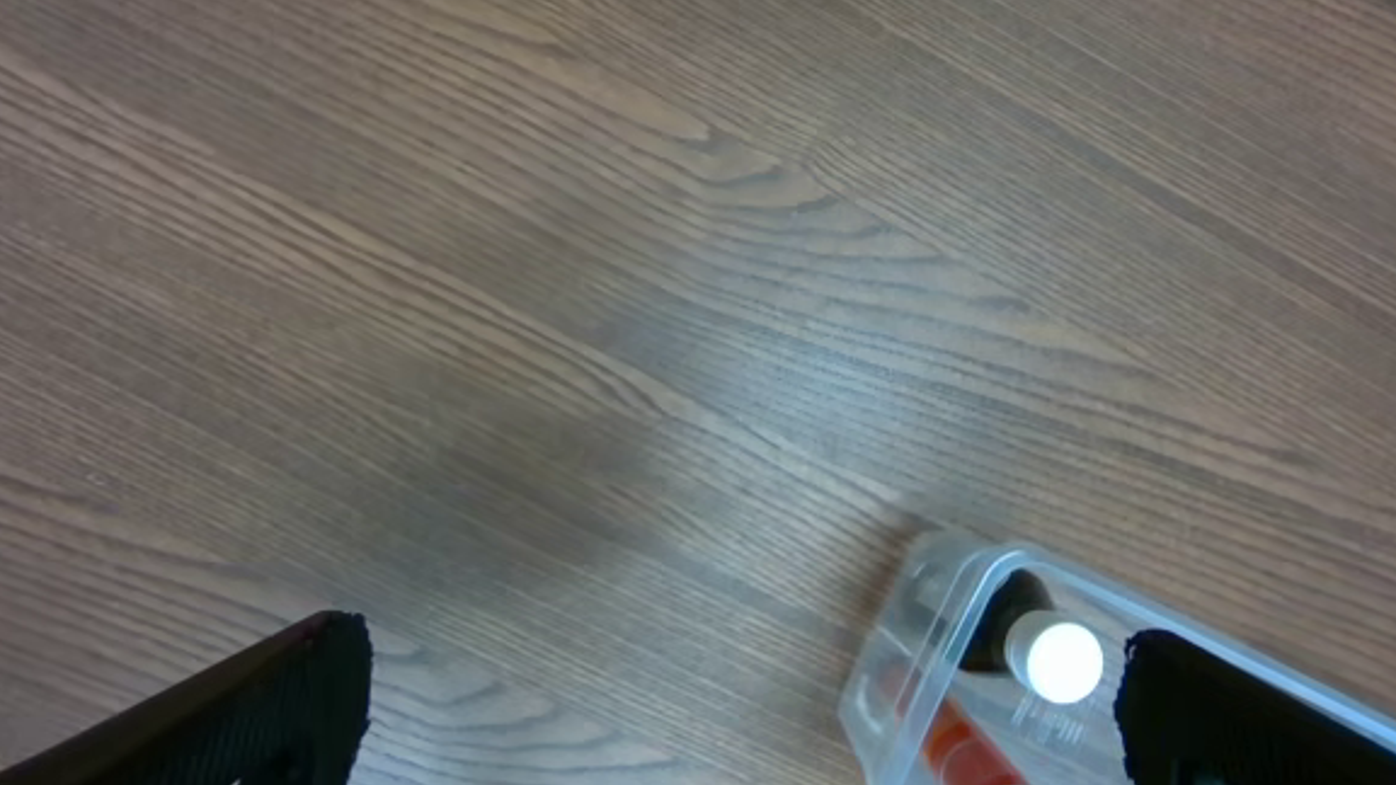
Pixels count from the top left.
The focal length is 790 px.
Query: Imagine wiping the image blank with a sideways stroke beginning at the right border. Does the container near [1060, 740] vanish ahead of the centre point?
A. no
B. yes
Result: B
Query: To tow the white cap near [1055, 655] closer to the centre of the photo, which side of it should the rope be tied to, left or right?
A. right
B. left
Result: B
